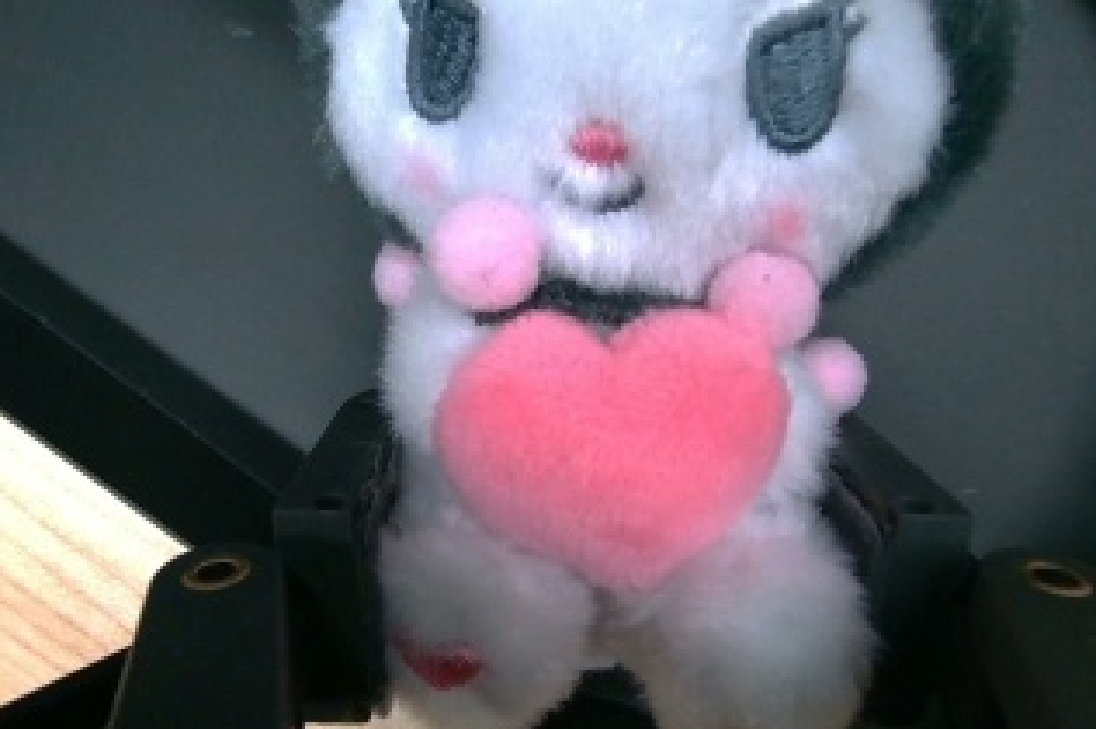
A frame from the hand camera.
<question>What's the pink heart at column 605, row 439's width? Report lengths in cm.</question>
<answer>2.6 cm.</answer>
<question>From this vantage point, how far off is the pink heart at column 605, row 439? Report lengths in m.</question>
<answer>0.058 m.</answer>
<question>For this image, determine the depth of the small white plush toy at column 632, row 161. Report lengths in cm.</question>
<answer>5.6 cm.</answer>
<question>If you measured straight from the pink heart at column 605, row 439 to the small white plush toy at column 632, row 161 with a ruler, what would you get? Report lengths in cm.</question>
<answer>2.1 cm.</answer>
